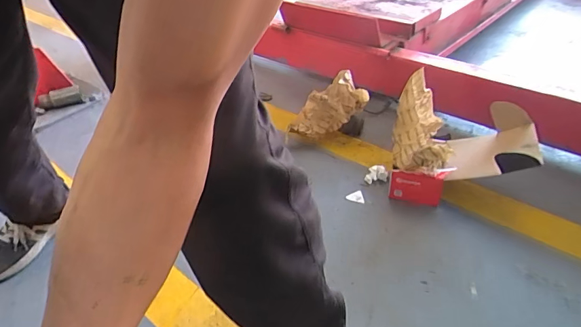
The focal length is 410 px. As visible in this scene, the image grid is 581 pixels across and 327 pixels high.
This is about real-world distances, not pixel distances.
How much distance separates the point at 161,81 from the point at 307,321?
14.29 inches

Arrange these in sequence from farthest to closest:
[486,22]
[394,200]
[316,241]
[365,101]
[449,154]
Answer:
[486,22] → [365,101] → [394,200] → [449,154] → [316,241]

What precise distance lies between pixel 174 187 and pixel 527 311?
0.69 meters

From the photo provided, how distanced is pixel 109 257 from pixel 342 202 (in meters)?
0.79

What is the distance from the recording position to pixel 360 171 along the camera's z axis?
110.2 cm

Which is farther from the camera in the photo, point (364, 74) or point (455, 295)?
point (364, 74)

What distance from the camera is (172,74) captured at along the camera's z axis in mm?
250

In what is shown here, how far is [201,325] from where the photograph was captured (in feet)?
2.58

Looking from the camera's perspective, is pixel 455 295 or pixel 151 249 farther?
pixel 455 295

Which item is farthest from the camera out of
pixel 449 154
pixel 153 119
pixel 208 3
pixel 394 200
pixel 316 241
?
pixel 394 200

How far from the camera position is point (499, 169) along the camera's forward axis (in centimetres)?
86.4

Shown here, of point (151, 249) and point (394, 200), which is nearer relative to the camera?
point (151, 249)

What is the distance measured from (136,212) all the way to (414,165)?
753 millimetres

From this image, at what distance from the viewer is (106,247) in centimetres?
29.3

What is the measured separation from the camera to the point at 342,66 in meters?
1.43

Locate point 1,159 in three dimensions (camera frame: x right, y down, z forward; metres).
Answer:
(-0.447, -0.007, 0.633)

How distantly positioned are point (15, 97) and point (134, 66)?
422 mm

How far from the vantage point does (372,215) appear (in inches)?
39.09

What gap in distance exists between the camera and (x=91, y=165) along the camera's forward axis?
0.30 meters

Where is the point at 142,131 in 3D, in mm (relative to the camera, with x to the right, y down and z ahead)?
(-103, -22, 285)

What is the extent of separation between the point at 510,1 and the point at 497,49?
22.9 cm

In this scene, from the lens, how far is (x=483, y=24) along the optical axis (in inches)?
63.27

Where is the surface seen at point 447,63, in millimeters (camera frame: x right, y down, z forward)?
(467, -297, 1218)
